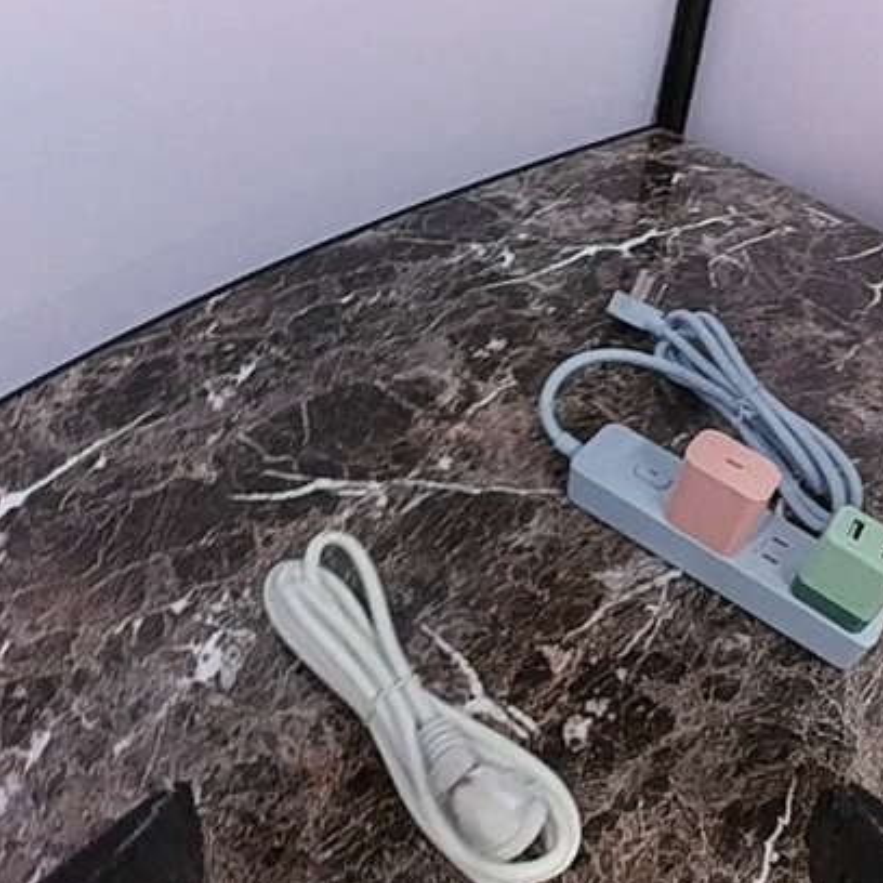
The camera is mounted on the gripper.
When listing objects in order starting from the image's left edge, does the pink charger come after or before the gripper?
after
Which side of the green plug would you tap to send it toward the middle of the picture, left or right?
right
